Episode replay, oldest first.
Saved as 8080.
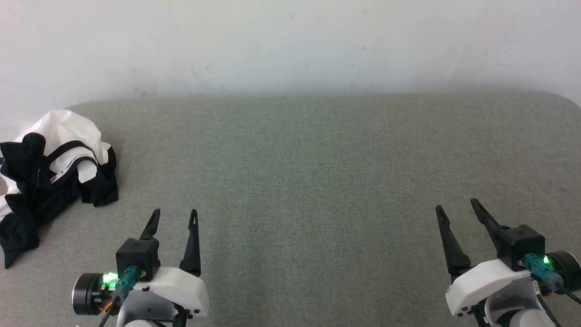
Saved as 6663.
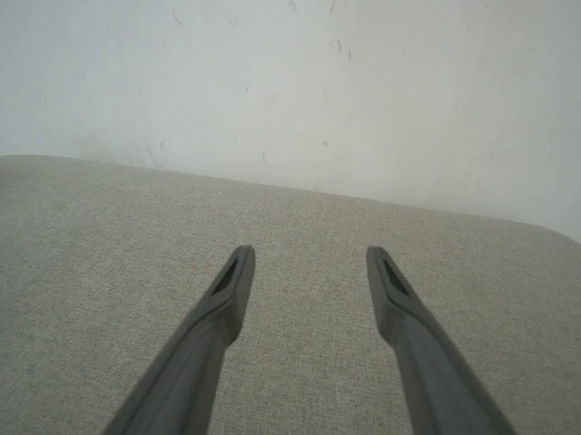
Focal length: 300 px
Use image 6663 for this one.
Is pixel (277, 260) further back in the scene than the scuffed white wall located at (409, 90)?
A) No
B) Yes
A)
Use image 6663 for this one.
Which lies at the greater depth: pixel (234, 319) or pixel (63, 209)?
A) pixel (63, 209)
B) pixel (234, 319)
A)
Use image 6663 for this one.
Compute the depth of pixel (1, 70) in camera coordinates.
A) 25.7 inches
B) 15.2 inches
A)
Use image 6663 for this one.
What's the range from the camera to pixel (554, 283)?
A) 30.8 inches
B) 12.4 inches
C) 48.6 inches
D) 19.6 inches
B)
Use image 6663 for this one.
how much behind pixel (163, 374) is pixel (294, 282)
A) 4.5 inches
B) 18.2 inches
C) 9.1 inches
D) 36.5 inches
C)
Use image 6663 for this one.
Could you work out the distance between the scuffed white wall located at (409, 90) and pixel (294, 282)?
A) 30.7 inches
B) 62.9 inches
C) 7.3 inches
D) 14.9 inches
D)
